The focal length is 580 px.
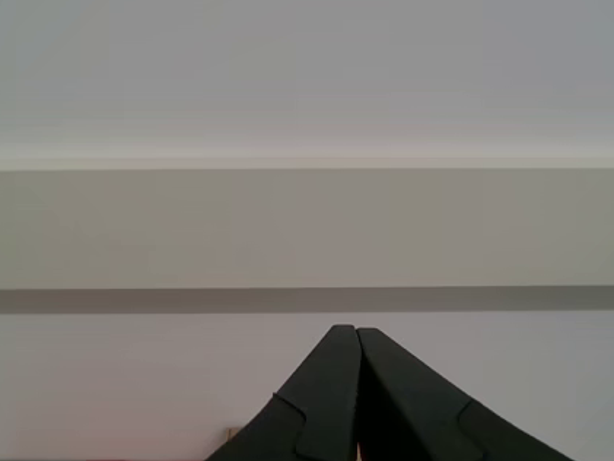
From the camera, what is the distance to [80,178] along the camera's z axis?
0.40m

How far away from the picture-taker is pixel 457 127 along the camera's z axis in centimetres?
41.5

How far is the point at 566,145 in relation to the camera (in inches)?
16.64

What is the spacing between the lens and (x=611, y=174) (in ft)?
1.36

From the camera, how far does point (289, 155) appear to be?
417 millimetres

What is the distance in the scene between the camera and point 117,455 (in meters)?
0.50
